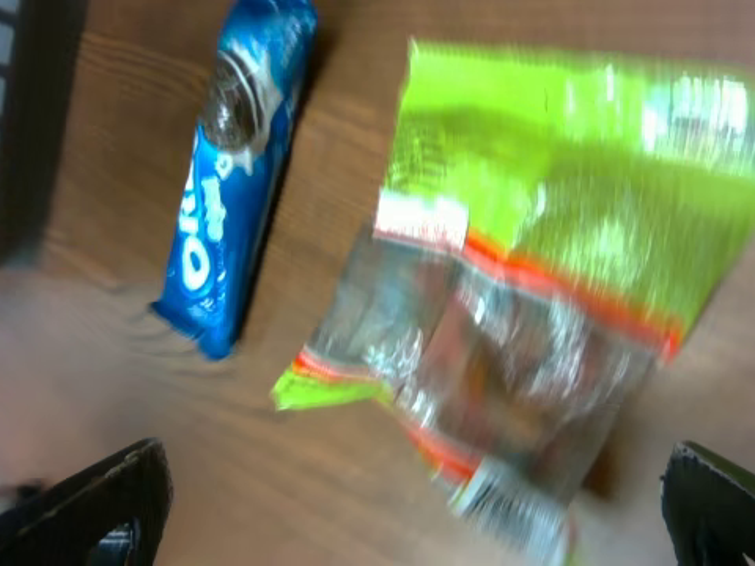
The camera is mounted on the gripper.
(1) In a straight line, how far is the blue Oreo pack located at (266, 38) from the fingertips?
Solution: About 21.8 cm.
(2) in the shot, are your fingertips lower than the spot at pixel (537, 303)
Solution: Yes.
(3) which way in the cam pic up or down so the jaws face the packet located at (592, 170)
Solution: Up.
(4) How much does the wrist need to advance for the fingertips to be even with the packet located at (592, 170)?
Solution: About 11.7 cm.
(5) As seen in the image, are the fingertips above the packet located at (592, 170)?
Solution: No.
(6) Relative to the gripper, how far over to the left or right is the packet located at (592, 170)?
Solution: Right by 6.5 cm.
